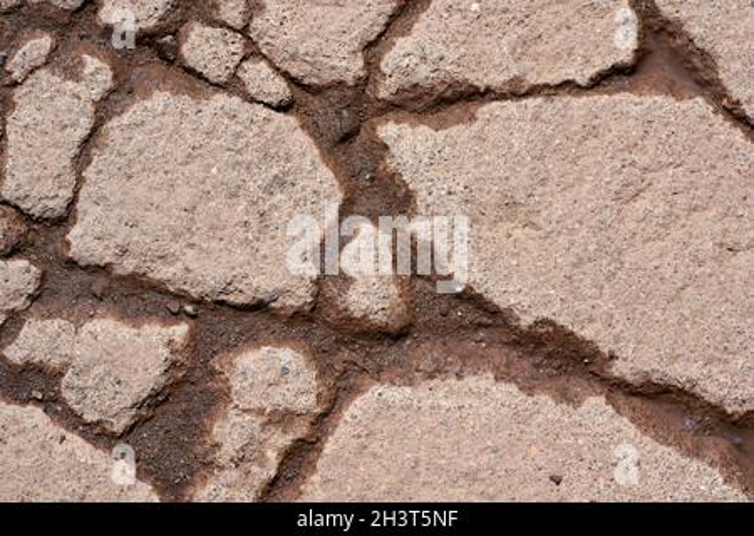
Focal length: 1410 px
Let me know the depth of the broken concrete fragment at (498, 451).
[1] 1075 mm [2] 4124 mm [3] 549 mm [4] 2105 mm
1

